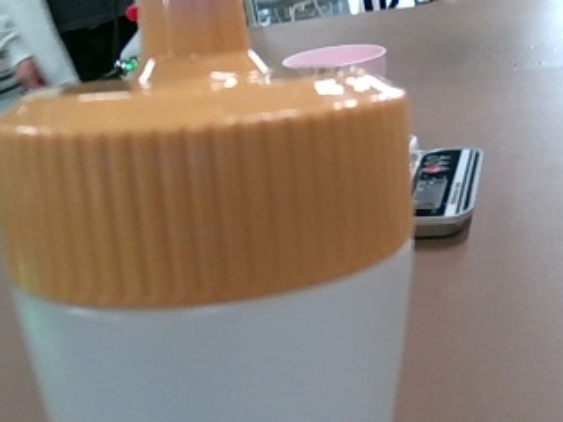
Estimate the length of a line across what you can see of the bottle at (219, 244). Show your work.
Real size ≈ 4.4 cm
Endpoints: (4, 244), (410, 244)
Size in the image = 410 − 4 = 406 px
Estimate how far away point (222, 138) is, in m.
0.06
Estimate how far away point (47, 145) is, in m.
0.07
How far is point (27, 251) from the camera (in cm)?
7.1
